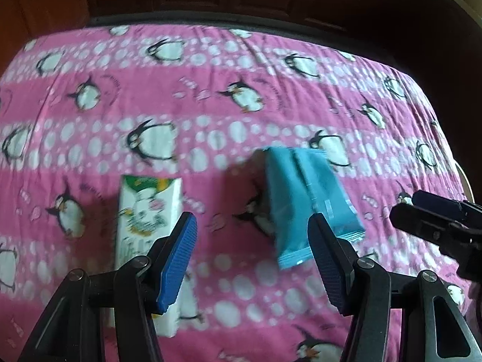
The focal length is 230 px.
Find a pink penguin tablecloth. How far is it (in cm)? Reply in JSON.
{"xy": [218, 97], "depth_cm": 25.1}
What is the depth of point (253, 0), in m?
1.001
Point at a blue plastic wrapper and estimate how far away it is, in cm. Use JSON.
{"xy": [306, 203], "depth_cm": 17.5}
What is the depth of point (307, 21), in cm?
114.8
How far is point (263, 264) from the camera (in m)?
0.188
